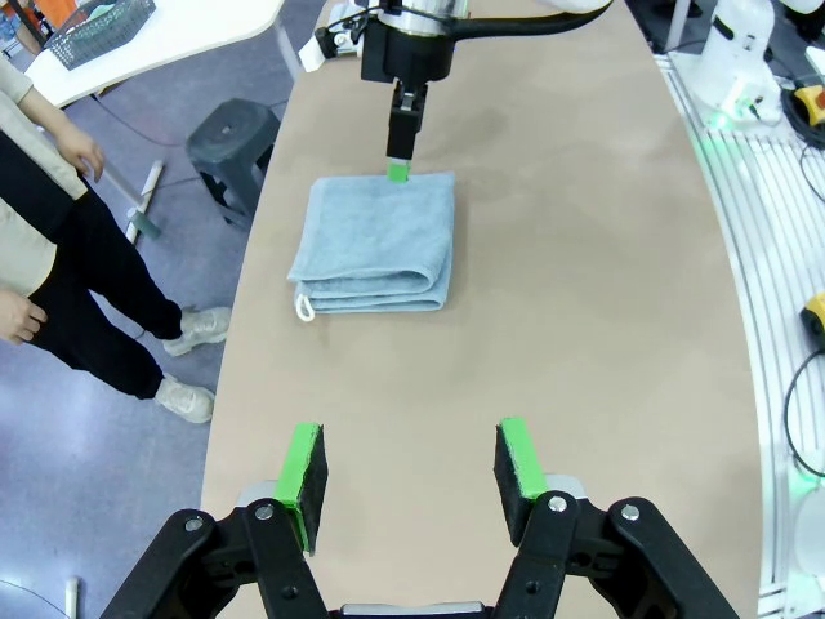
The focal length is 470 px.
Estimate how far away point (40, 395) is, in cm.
160.9
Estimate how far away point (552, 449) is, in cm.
42.2
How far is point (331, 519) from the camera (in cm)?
42.7
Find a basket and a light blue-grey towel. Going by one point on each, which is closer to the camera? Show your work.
Basket: pixel (81, 39), depth ≈ 87.5 cm
Light blue-grey towel: pixel (377, 241), depth ≈ 53.0 cm
Comparison: 53.0 < 87.5
Closer: light blue-grey towel
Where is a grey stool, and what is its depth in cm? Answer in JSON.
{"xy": [230, 147], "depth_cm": 130.7}
